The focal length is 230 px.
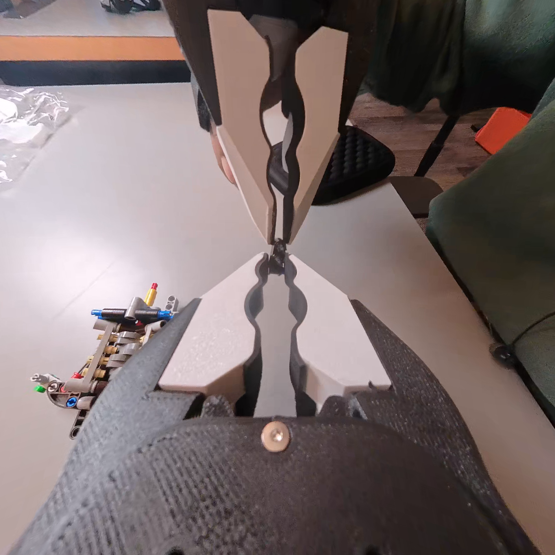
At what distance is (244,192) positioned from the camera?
12.4 cm

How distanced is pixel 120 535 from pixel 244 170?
124mm

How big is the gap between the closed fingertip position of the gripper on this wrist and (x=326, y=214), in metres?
0.162

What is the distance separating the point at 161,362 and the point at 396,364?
0.232 feet

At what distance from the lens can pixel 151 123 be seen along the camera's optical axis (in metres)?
0.385

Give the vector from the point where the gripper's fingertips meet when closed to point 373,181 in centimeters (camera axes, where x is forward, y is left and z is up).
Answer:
(16.8, -13.3, 11.7)

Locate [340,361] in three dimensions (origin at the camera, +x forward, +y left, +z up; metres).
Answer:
(0.071, -0.019, -0.026)

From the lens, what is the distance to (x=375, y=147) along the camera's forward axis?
33.5cm

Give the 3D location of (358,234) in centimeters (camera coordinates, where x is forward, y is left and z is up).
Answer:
(27.3, -9.5, 5.0)

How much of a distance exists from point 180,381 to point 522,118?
2.445 m

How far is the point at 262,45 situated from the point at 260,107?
23 millimetres

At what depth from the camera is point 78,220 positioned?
0.875ft

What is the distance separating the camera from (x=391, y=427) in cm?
5.5

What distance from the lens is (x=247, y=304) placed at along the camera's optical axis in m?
0.094

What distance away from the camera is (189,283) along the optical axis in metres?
0.230

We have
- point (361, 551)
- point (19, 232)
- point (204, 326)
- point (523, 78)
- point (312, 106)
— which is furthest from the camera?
point (19, 232)

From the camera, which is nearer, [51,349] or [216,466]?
[216,466]

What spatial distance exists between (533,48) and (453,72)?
0.056 metres

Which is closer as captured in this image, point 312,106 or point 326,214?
point 312,106

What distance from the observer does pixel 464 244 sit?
23.5cm

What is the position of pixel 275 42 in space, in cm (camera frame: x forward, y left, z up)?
(11.9, 0.1, 12.0)

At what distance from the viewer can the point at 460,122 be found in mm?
2030

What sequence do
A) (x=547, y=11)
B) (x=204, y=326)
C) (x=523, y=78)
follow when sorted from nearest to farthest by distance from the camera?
(x=204, y=326), (x=547, y=11), (x=523, y=78)

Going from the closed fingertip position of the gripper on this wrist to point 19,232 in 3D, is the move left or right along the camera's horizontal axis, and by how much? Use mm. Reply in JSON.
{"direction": "left", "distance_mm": 281}

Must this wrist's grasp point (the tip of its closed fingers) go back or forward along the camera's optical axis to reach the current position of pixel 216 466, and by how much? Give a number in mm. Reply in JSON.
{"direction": "back", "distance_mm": 107}

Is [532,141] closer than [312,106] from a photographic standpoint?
No

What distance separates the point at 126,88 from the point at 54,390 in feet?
1.800
